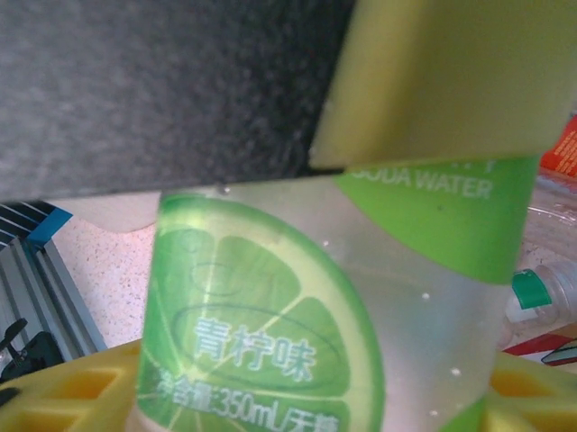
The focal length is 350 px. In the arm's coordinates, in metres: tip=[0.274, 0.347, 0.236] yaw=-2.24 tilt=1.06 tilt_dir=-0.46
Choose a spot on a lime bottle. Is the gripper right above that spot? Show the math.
Lime bottle: pixel (270, 342)
Going straight down, the gripper lands at: (295, 350)
Error right in the image ≈ 0.011 m, after correcting for the viewing angle (in raw pixels, the point is left of the landing spot)
Error up in the image ≈ -0.008 m, after correcting for the viewing angle (in raw pixels, the point is above the landing spot)
Image right, in the arm's axes = (cos(yaw), sin(yaw)) = (cos(-2.24), sin(-2.24)) = (-0.620, -0.784)
Image up, in the arm's axes = (-sin(yaw), cos(yaw)) = (0.784, -0.620)
Move = error right × image right + error up × image up = 0.011 × (-0.620, -0.784) + (-0.008) × (0.784, -0.620) = (-0.013, -0.004) m
Target = tip + move = (0.274, 0.347) + (-0.013, -0.004) = (0.261, 0.343) m
Length of the move = √((-0.013)² + (-0.004)²) = 0.014 m
Lined up (within 0.02 m)? 0.014 < 0.02, so yes
